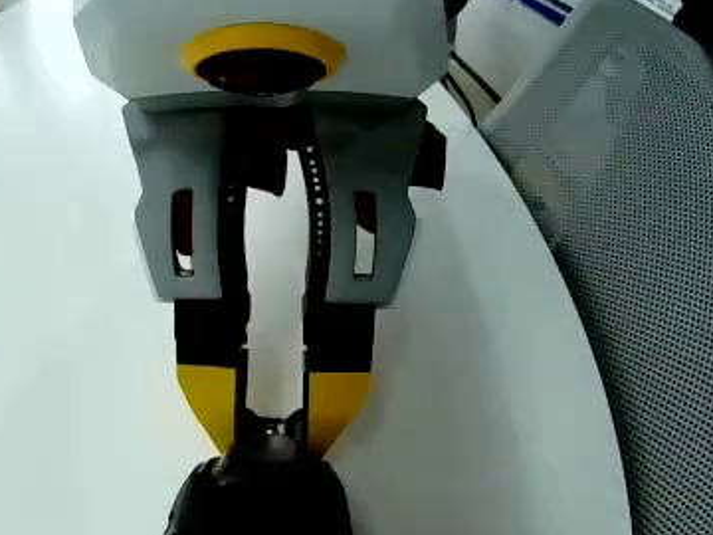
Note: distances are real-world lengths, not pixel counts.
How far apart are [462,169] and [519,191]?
0.061 meters

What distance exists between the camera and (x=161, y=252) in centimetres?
12.3

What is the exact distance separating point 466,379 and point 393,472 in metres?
0.060

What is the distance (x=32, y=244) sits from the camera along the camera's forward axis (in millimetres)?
214

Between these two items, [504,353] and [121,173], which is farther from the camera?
[121,173]

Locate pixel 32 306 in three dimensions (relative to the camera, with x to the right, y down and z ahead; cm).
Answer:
(-17.9, 1.4, 18.4)

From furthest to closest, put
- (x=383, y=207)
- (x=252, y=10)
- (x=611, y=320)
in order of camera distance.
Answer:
(x=611, y=320), (x=383, y=207), (x=252, y=10)

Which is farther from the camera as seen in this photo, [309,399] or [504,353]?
[504,353]

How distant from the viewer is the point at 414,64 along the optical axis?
0.246 feet

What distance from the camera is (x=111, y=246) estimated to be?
21.8 cm

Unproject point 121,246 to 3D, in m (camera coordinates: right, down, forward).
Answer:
(-0.135, -0.017, 0.219)

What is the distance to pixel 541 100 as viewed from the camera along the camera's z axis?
1.019ft

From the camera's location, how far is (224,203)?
0.125 meters

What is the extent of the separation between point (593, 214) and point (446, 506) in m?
0.227

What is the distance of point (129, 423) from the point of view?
0.154m

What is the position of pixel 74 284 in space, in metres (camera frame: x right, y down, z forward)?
(-0.156, 0.003, 0.197)

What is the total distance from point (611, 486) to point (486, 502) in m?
0.079

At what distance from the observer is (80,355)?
0.559 ft

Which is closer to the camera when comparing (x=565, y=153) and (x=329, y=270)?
(x=329, y=270)

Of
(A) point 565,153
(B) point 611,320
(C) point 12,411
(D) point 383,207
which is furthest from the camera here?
(A) point 565,153

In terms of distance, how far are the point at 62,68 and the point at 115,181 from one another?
344 millimetres

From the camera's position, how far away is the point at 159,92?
0.268 feet
